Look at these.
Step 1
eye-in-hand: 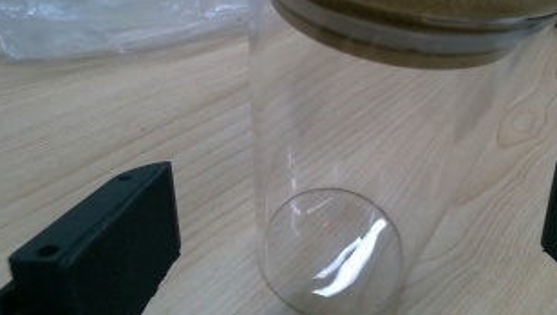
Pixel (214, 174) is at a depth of 0.190 m.
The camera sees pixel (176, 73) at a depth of 0.241 m.
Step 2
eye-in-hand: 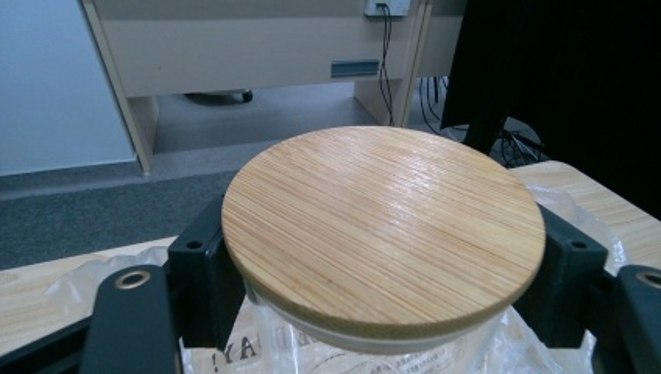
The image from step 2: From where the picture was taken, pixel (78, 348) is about 0.062 m away.
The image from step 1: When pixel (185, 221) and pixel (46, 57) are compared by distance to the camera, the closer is pixel (185, 221).
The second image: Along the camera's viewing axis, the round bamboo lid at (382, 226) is 0.069 m out.
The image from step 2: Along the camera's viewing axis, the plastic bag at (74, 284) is 0.180 m out.
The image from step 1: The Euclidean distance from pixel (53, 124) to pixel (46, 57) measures 0.053 m.
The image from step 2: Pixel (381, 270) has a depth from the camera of 0.061 m.
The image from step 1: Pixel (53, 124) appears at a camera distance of 0.209 m.
